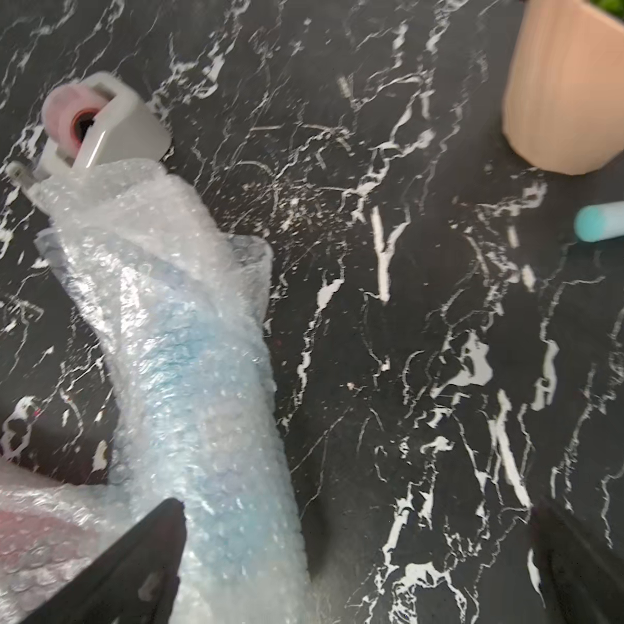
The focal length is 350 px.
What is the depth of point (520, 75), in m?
0.265
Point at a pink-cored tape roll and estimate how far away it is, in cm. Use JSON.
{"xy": [69, 107], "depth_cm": 26.5}
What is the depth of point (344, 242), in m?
0.297
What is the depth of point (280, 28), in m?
0.363
